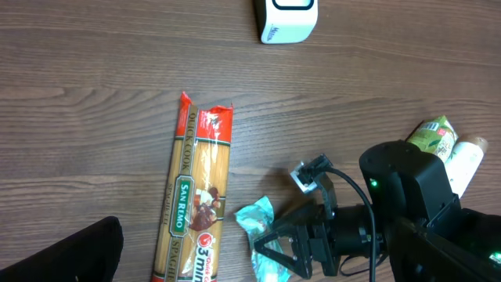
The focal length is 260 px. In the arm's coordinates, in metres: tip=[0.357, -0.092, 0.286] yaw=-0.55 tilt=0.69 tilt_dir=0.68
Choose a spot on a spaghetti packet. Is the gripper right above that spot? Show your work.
Spaghetti packet: pixel (189, 244)
Going straight down, the gripper lands at: (198, 199)
Gap right in the image ≈ -0.009 m
Gap up in the image ≈ -0.057 m
Image right, in the arm's axes = (cos(yaw), sin(yaw)) = (cos(-0.55), sin(-0.55)) = (0.853, -0.523)
Image up, in the arm's axes = (-sin(yaw), cos(yaw)) = (0.523, 0.853)
Move = gap right · image right + gap up · image up = -0.009 · (0.853, -0.523) + (-0.057) · (0.523, 0.853) = (-0.037, -0.044) m
New position = tip + move = (0.357, -0.092) + (-0.037, -0.044) = (0.320, -0.136) m
Length of the move = √((-0.037)² + (-0.044)²) = 0.057 m
Lined up (within 0.02 m)? 0.057 ≥ 0.02, so no
